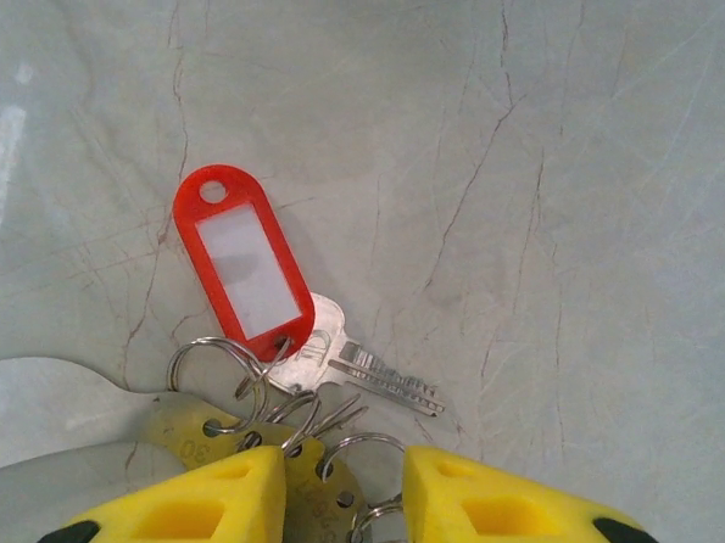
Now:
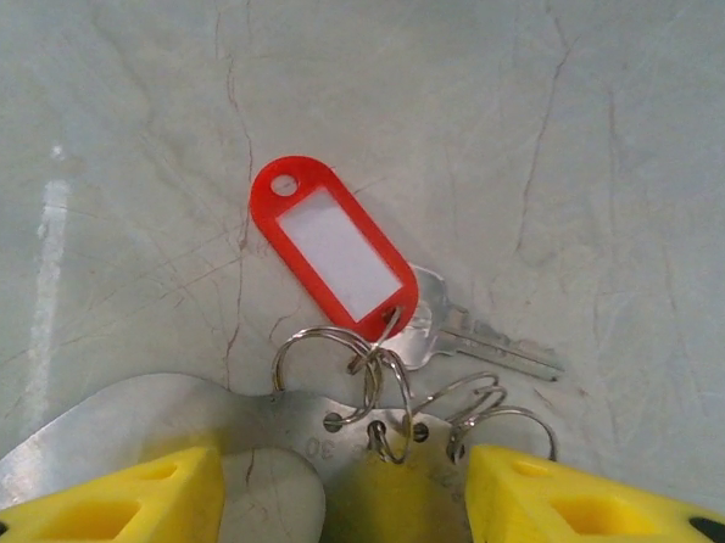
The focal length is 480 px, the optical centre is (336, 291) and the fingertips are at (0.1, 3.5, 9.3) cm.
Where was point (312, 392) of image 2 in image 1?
[200, 397]
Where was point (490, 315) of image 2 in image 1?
[388, 345]
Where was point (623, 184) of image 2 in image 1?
[536, 242]
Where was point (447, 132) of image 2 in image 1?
[383, 163]
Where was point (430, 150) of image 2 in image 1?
[363, 178]
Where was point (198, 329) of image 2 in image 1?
[102, 314]
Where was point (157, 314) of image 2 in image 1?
[63, 294]
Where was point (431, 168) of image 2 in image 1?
[360, 196]
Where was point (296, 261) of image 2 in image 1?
[206, 270]
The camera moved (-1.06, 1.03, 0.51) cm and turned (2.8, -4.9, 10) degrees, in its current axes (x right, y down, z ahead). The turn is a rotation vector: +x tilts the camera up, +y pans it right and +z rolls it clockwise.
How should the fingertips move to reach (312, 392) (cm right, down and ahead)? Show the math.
Match in image 1: (200, 397)
Lens distortion: small
With the camera's turn undone = (200, 397) rotated by (-2.8, 4.9, -10) degrees = (264, 438)
Parallax in x = 264 - 312 = -48 px
Pixels from centre = 264 - 336 = -72 px
Depth = (focal length * move right - pixels from centre * move ahead) / parallax = (480 * (-1.06) - (-72) * 0.51) / (-48) = (-508.8 - (-36.72)) / (-48) = -472.08 / (-48) = 9.8 cm
Right of the camera = (x - centre x) * depth / focal length = (312 - 336) * 9.8 / 480 = -0.5 cm
Down from the camera = (y - centre y) * depth / focal length = (392 - 291) * 9.8 / 480 = 2.1 cm
Offset = (right, down, depth) - fingertips = (-0.5, 2.1, 9.8) - (0.1, 3.5, 9.3) = (-0.6, -1.4, 0.5) cm
Between the fingers? maybe
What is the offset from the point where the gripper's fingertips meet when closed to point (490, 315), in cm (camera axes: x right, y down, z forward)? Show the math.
Match in image 1: (388, 345)
Lens distortion: small
With the camera's turn undone = (388, 345) rotated by (-2.8, 4.9, -10) degrees = (441, 356)
Parallax in x = 441 - 490 = -49 px
Pixels from centre = 441 - 336 = 105 px
Depth = (focal length * move right - pixels from centre * move ahead) / parallax = (480 * (-1.06) - 105 * 0.51) / (-49) = (-508.8 - 53.55) / (-49) = -562.35 / (-49) = 11.5 cm
Right of the camera = (x - centre x) * depth / focal length = (490 - 336) * 11.5 / 480 = 3.7 cm
Down from the camera = (y - centre y) * depth / focal length = (315 - 291) * 11.5 / 480 = 0.6 cm
Offset = (right, down, depth) - fingertips = (3.7, 0.6, 11.5) - (0.1, 3.5, 9.3) = (3.6, -2.9, 2.2) cm
Between the fingers? no
